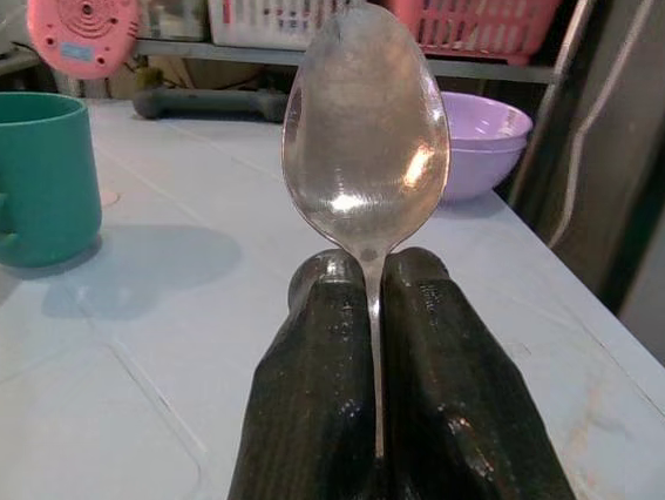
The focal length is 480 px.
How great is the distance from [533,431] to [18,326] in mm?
253

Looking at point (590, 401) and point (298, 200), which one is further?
point (590, 401)

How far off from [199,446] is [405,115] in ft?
0.48

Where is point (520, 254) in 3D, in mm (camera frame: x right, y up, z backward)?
(140, -3, -356)

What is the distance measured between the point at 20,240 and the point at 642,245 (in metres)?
0.68

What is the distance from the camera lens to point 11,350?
219 mm

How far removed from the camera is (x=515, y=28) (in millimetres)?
679

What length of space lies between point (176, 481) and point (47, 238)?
171 mm

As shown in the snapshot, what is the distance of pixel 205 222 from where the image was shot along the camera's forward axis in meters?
0.35

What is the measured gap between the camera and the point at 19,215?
0.819ft

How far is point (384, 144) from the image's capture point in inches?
4.56

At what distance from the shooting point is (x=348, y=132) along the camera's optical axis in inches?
4.61

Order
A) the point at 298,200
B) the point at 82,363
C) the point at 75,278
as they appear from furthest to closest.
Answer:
the point at 75,278, the point at 82,363, the point at 298,200

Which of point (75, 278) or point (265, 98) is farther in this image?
point (265, 98)

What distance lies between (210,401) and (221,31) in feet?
1.92

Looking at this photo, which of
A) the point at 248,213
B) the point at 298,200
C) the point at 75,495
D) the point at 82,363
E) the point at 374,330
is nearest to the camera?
the point at 374,330

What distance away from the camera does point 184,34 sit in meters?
0.67

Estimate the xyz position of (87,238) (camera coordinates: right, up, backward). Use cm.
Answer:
(-15.4, 0.7, -29.3)

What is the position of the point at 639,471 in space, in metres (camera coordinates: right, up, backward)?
(0.126, -0.091, -0.197)

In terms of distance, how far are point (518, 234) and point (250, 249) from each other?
21.8 cm

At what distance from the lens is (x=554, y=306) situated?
0.983ft

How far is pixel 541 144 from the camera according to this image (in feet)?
2.51
